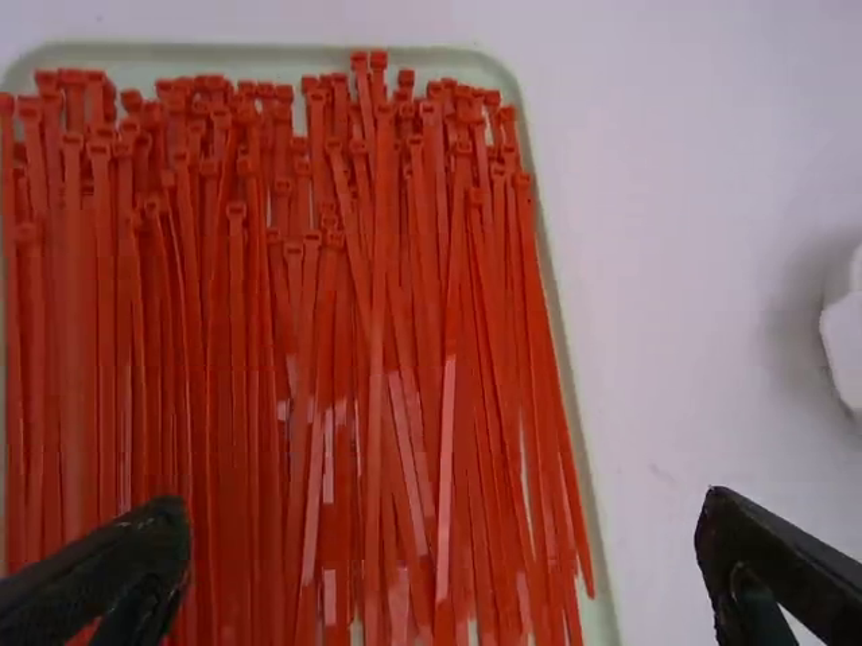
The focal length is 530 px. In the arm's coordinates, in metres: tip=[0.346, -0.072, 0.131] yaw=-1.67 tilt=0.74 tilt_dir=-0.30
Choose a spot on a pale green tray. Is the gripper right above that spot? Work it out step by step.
Pale green tray: at (472, 65)
Going straight down, the gripper lands at: (383, 490)
Gap right in the image ≈ 0.044 m
Gap up in the image ≈ 0.238 m
Image right, in the arm's axes = (cos(yaw), sin(yaw)) = (cos(-1.67), sin(-1.67)) = (-0.099, -0.995)
Image up, in the arm's axes = (-sin(yaw), cos(yaw)) = (0.995, -0.099)
Move = gap right × image right + gap up × image up = 0.044 × (-0.099, -0.995) + 0.238 × (0.995, -0.099) = (0.232, -0.067) m
New position = tip + move = (0.346, -0.072) + (0.232, -0.067) = (0.578, -0.139) m
Length of the move = √(0.232² + (-0.067)²) = 0.241 m
Lined up (within 0.02 m)? 0.241 ≥ 0.02, so no
